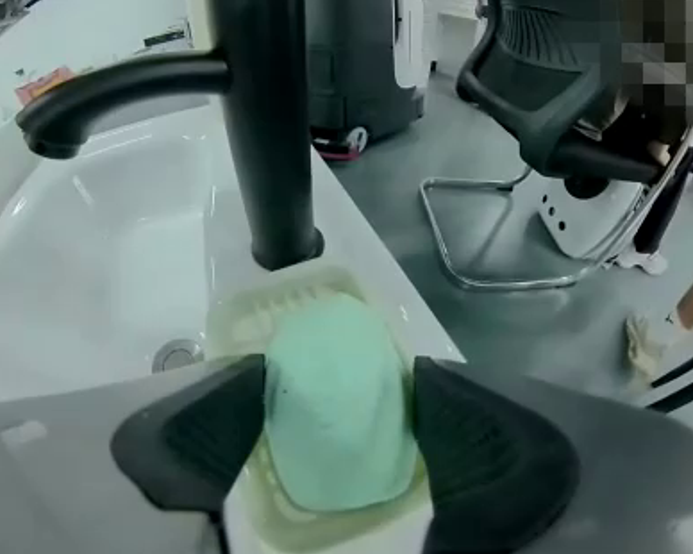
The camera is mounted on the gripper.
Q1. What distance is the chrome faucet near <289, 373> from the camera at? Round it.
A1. I don't see the chrome faucet anywhere in the frame.

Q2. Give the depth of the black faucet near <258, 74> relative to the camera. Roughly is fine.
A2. 79mm.

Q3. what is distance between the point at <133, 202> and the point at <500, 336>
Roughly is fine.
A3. 856mm.

